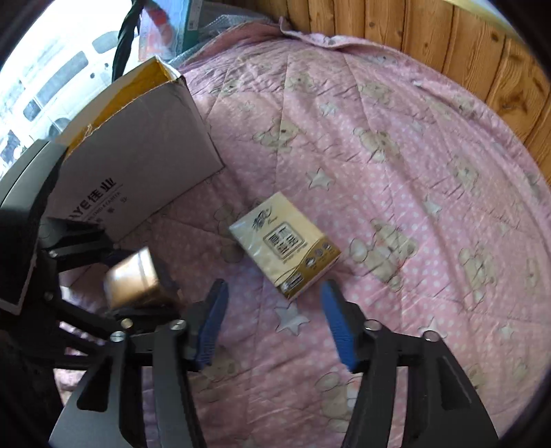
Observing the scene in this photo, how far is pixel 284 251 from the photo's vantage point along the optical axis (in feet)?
0.501

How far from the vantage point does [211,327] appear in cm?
8.2

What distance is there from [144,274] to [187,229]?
0.080 meters

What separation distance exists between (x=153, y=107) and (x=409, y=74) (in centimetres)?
40.4

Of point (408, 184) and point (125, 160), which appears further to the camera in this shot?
point (408, 184)

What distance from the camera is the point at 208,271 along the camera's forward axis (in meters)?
0.178

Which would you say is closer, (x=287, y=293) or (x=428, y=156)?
(x=287, y=293)

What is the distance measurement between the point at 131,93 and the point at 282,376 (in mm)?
444

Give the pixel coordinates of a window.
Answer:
[44,79]

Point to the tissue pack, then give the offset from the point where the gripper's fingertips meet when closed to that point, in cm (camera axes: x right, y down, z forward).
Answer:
(284, 243), offset (0.7, -2.5, 2.6)

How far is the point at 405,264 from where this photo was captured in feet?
0.498

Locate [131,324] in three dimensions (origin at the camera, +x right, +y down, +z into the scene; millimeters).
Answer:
(-94, 64, 107)

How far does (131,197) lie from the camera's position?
189 mm

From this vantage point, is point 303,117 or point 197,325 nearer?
point 197,325

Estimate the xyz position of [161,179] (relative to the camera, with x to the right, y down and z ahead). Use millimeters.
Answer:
(-116, -51, 197)

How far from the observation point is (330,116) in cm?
23.8

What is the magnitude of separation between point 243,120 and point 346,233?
203mm

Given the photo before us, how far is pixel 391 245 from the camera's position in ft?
0.528

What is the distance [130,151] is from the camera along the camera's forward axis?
151 millimetres
